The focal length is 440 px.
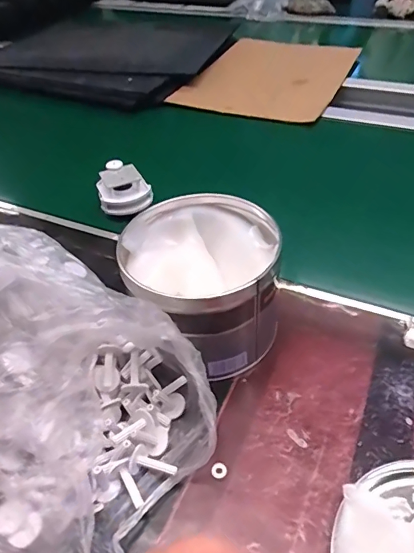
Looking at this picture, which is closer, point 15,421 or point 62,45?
point 15,421

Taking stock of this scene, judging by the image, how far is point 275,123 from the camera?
0.731 meters

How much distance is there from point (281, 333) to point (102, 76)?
0.649m

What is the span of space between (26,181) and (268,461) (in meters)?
0.951

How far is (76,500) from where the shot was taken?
29.0cm

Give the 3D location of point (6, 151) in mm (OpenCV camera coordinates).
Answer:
(-467, -289, 1019)

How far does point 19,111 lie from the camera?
973mm

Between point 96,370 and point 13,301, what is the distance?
0.270ft

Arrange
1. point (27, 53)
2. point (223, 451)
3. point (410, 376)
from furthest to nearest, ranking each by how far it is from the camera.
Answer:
point (27, 53) → point (410, 376) → point (223, 451)

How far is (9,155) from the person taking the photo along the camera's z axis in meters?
1.020

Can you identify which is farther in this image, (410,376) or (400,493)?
(410,376)

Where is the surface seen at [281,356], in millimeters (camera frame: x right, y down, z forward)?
(64, 69, 379)

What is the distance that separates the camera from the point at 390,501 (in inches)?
11.47

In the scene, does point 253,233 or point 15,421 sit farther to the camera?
point 253,233

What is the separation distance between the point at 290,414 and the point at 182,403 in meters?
0.085

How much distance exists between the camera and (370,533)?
260mm

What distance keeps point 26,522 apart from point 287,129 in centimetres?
66.1

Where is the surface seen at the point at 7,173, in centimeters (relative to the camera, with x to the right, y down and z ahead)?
(-47.4, -24.6, 104.3)

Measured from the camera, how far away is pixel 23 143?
1021 mm

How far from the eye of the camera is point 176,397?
35.0cm

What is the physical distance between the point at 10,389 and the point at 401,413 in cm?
28.5

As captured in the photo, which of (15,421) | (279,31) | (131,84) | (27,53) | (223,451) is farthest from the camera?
(279,31)

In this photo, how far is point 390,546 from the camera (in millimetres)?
253
